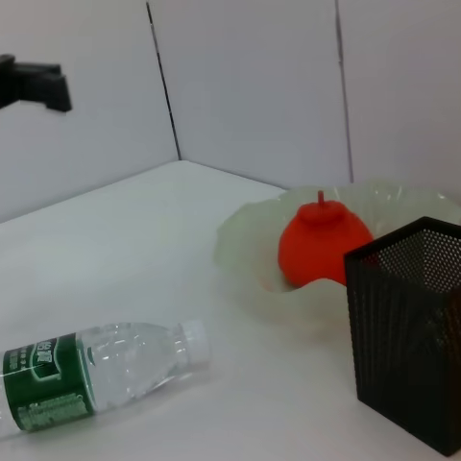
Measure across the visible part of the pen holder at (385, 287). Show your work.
True size ≈ 12.4 cm
Edge pixels: (405, 227), (405, 428)
Size in the image = 428 − 227 = 201 px
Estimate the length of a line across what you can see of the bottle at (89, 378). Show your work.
True size ≈ 5.8 cm
Edge pixels: (77, 333), (99, 412)
Size in the image = √((99 − 77)² + (412 − 333)²) = 82 px
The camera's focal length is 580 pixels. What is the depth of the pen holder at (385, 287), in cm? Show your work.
Depth = focal length × true size ÷ size in the image = 580 × 12.4 ÷ 201 = 35.8 cm
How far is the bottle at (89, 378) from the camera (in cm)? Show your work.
Depth = focal length × true size ÷ size in the image = 580 × 5.8 ÷ 82 = 41.0 cm
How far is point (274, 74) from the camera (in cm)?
71.5
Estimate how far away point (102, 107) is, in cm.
93.4
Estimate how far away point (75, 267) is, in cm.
69.2
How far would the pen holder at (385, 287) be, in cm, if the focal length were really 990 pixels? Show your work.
Depth = focal length × true size ÷ size in the image = 990 × 12.4 ÷ 201 = 61.1 cm
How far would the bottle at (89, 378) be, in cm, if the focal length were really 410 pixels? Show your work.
Depth = focal length × true size ÷ size in the image = 410 × 5.8 ÷ 82 = 29.0 cm
